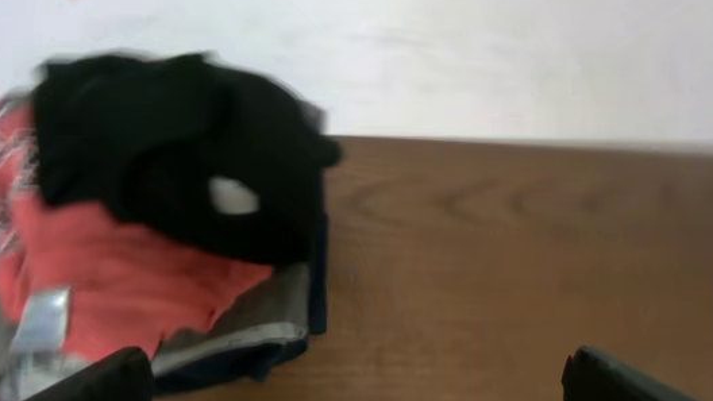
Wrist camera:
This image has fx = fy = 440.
**Question:** Which would the camera see as farther away: the spot at pixel (x=300, y=324) or the spot at pixel (x=698, y=215)?
**Answer:** the spot at pixel (x=698, y=215)

